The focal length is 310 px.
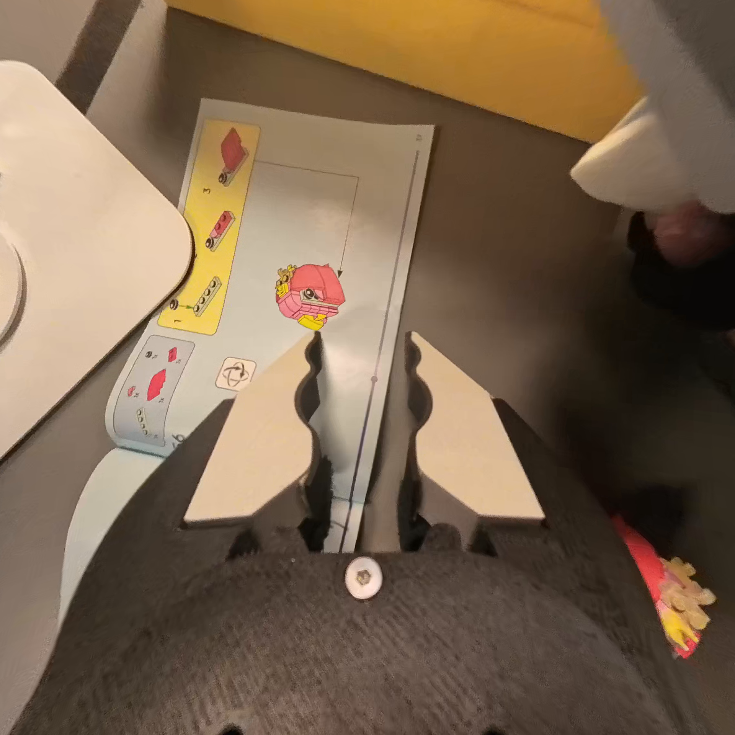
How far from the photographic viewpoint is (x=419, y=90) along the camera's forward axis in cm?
16.1

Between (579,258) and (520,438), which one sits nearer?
(520,438)

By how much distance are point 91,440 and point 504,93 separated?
0.264 metres

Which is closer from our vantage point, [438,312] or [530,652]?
[530,652]

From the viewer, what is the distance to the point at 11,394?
0.511 feet

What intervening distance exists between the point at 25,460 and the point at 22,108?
18.6 cm

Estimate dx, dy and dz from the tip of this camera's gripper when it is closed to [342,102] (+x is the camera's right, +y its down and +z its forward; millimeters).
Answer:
(-13, -124, 10)

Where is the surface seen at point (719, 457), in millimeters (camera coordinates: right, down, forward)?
(165, 42, 145)

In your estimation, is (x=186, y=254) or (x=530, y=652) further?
(x=186, y=254)

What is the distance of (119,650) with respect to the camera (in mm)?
44

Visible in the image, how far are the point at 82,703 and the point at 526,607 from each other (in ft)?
0.200

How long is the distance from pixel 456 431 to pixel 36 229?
229mm

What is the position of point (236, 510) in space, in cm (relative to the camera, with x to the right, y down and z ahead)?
(-2.7, 2.9, 6.3)

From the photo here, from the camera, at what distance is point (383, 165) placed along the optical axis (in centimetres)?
15.9

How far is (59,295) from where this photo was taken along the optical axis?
158mm

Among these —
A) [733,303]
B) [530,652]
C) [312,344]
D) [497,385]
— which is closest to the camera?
[530,652]

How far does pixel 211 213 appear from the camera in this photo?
0.529ft

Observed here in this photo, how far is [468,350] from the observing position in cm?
15.3

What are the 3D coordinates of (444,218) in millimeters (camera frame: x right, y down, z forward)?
(39, -76, 157)

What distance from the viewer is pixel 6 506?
156 millimetres

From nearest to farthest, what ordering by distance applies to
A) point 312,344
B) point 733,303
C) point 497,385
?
1. point 733,303
2. point 312,344
3. point 497,385

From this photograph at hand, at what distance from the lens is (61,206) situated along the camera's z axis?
0.161 metres

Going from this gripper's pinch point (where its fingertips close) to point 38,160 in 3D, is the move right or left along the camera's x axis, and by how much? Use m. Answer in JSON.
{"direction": "left", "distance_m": 0.174}

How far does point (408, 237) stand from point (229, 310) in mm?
98

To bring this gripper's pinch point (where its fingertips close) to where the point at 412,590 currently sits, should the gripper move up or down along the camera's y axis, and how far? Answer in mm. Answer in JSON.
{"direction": "down", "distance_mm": 50}

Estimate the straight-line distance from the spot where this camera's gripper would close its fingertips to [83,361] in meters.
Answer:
0.144

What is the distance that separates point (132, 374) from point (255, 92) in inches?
6.27
